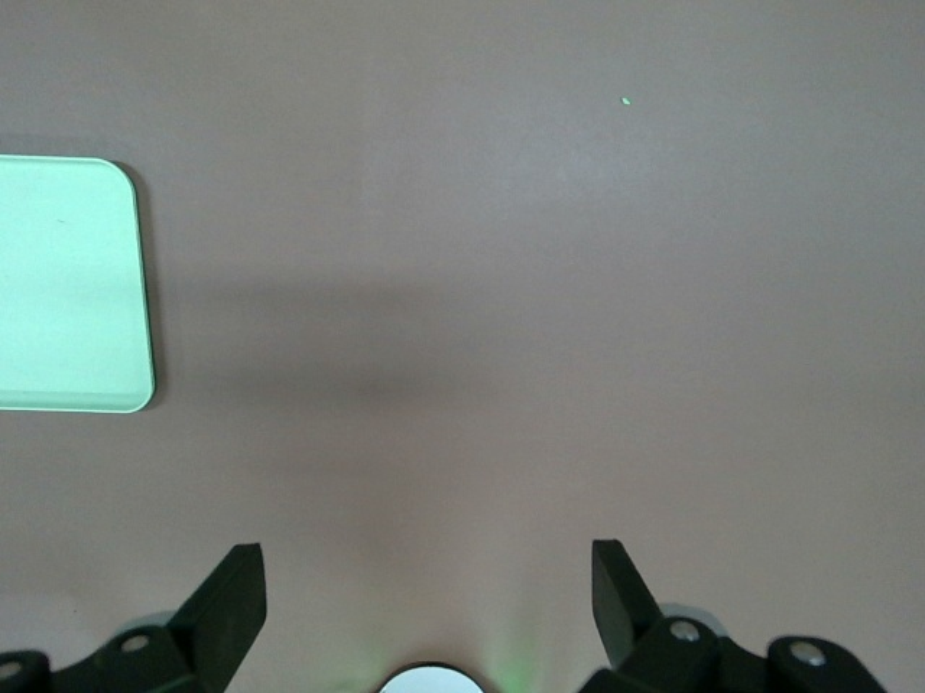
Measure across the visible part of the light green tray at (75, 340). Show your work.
Physical size: about 26.9 cm
Edge pixels: (76, 159), (76, 410)
Apparent size = 410 - 159 = 251 px
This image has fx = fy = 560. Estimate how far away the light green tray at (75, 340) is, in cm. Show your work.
Depth = focal length * physical size / apparent size = 560 * 26.9 / 251 = 60.0 cm
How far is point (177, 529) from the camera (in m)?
0.657
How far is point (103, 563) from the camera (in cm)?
67.0
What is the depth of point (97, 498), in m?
0.648
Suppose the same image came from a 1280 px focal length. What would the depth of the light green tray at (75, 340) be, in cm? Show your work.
Depth = focal length * physical size / apparent size = 1280 * 26.9 / 251 = 137.2 cm
